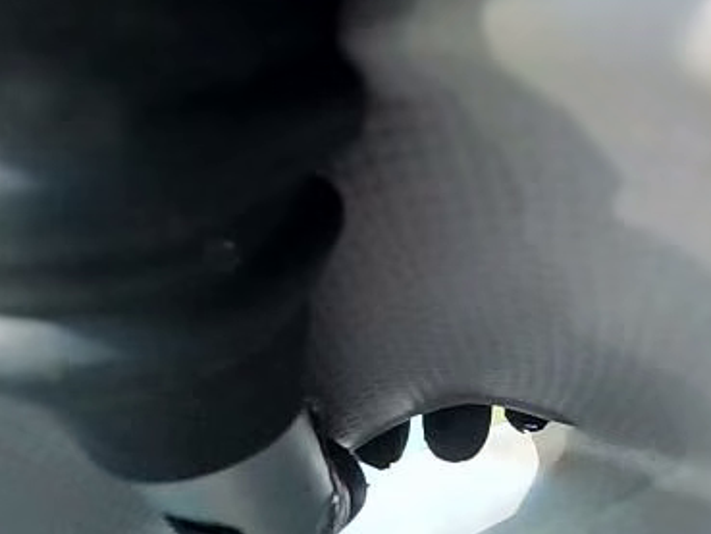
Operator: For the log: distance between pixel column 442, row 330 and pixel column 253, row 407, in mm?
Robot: From pixel column 442, row 330 to pixel column 253, row 407 it is 37 millimeters.
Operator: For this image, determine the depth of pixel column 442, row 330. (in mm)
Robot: Pixel column 442, row 330 has a depth from the camera of 91 millimeters.
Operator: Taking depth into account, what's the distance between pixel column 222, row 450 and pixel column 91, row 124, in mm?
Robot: The estimated distance from pixel column 91, row 124 to pixel column 222, row 450 is 37 millimeters.
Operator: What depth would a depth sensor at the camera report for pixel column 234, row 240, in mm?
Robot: From where the picture was taken, pixel column 234, row 240 is about 56 millimeters away.
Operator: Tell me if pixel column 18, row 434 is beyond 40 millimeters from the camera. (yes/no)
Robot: yes
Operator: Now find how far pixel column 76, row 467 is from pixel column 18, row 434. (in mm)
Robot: The Euclidean distance from pixel column 18, row 434 to pixel column 76, row 467 measures 9 millimeters.
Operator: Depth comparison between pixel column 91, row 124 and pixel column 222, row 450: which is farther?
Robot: Out of pixel column 91, row 124 and pixel column 222, row 450, the one further from the camera is pixel column 222, row 450.
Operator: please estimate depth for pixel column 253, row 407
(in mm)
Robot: The camera sees pixel column 253, row 407 at a depth of 65 millimeters.
